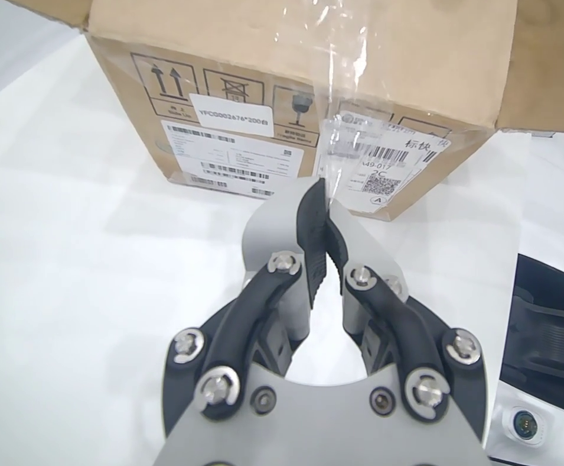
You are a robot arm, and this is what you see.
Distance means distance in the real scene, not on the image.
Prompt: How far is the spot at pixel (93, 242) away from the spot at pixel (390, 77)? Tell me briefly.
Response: Approximately 0.277 meters.

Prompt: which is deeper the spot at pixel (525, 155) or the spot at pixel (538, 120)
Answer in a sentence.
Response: The spot at pixel (525, 155) sits farther back.

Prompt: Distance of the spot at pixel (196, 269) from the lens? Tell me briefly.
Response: 0.270 meters, roughly.

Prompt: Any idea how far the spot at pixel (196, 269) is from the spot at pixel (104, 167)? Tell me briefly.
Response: Best guess: 0.141 meters.

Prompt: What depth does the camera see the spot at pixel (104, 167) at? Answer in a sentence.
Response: It's 0.293 meters away.

